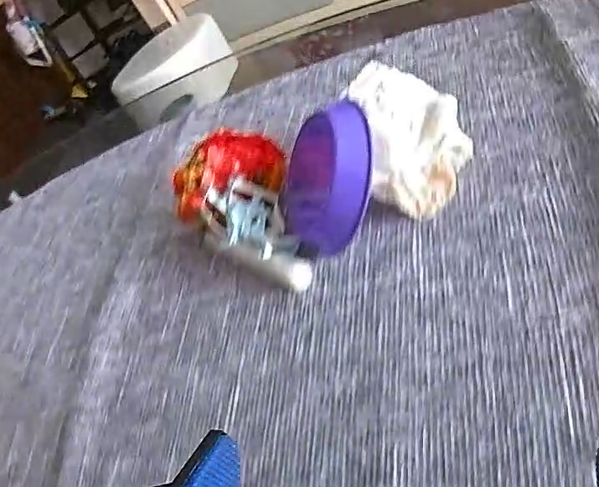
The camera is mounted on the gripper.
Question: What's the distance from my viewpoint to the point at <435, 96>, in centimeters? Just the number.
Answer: 25

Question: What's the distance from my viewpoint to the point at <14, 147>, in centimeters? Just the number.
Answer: 218

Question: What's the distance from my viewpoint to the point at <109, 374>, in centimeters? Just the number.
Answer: 28

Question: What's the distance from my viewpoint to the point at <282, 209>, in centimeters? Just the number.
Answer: 27

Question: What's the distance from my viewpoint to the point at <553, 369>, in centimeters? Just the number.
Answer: 17

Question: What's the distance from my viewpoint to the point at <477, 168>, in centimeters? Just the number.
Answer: 25

